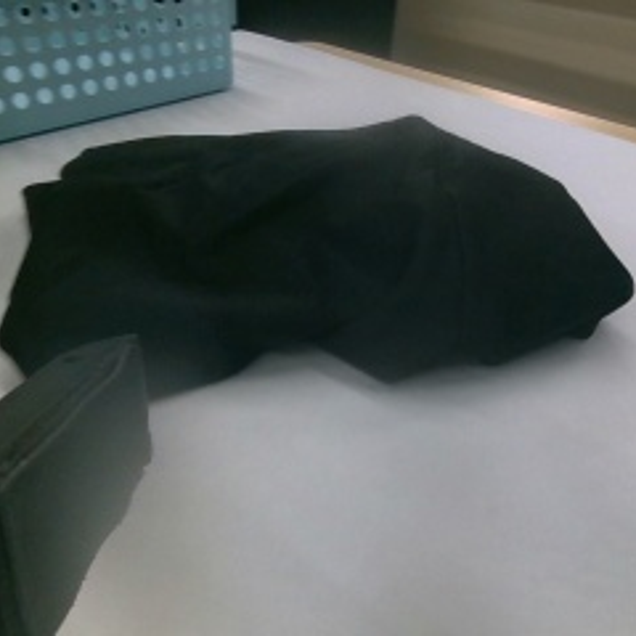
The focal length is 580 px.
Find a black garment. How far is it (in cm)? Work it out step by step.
Position in the image: (374, 245)
Edges: (17, 280), (595, 232)
Size in pixels = √((595 − 17)² + (280 − 232)²) = 580 px
Physical size ≈ 21.7 cm
Depth = focal length × physical size / size in pixels = 580 × 21.7 / 580 = 21.7 cm
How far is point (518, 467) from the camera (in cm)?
17.8
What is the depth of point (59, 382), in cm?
7.5
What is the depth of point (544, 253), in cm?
21.2
